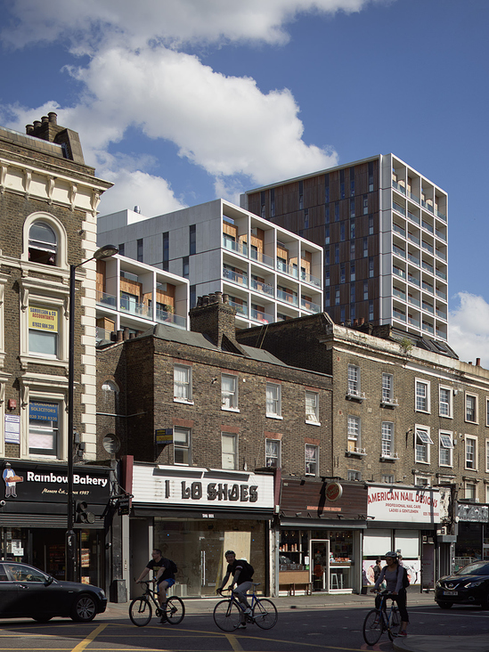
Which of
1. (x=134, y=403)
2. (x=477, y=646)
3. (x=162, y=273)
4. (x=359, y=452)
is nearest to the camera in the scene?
(x=477, y=646)

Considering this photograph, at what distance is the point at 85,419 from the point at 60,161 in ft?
29.8

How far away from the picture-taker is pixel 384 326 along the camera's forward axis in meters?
45.2

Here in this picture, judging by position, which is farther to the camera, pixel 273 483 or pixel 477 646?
pixel 273 483

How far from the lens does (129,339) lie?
105ft

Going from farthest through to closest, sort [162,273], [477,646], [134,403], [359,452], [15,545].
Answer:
[162,273]
[359,452]
[134,403]
[15,545]
[477,646]

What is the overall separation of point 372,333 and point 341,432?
326 inches

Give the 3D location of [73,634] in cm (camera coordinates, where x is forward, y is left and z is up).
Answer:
(1605, 339, -612)

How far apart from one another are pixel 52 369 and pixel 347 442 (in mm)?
16815

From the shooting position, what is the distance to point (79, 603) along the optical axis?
746 inches

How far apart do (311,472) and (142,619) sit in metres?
19.8

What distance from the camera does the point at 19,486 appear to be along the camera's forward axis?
25.6 m

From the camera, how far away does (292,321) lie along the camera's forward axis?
41812 millimetres

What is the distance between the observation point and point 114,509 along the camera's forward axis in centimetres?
2802

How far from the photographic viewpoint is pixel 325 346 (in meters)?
39.4

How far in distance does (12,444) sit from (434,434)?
25800 millimetres

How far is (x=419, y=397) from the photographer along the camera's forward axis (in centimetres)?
4412

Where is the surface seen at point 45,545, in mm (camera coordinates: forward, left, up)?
(26406, 6486, -7169)

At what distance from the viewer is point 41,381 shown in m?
26.9

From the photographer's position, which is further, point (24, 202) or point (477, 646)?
point (24, 202)

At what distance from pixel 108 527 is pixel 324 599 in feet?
32.6

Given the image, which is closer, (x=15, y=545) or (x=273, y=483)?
(x=15, y=545)

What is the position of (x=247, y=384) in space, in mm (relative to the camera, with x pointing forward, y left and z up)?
(34531, -114, -2491)
